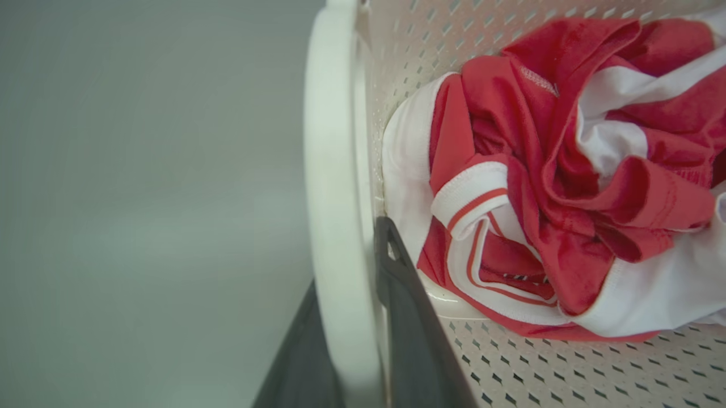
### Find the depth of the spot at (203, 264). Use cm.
26.8 cm

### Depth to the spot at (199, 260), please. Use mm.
268 mm

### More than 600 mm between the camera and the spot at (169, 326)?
No

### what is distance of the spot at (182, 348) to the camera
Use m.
0.267 m

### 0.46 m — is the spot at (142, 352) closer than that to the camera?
Yes

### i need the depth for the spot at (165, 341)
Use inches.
10.5 in

